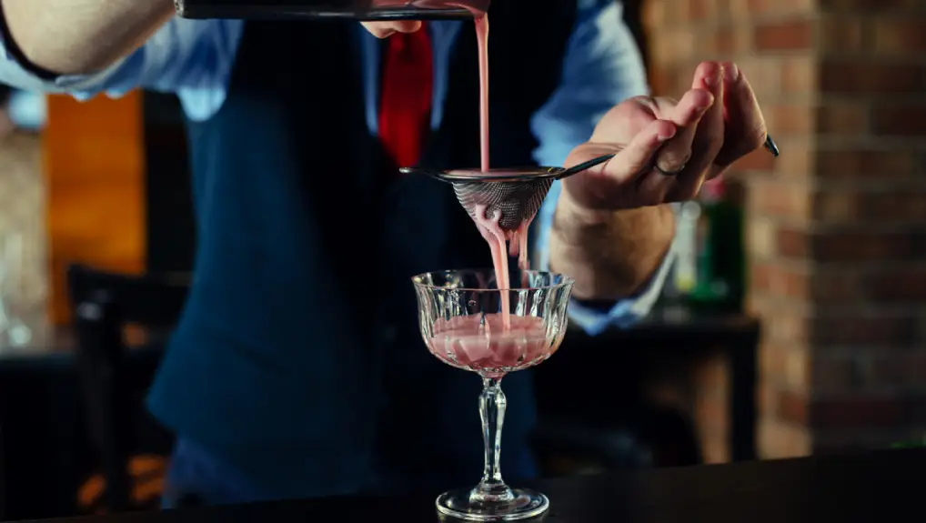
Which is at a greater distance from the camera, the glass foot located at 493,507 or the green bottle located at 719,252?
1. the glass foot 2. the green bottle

2

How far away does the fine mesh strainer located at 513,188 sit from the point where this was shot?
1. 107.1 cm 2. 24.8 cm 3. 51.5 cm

1

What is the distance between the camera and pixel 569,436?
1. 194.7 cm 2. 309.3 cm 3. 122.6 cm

1

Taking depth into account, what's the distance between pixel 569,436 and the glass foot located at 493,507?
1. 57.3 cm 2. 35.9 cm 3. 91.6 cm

3

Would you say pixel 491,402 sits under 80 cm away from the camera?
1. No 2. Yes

1

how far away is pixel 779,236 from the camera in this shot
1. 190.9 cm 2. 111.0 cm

1

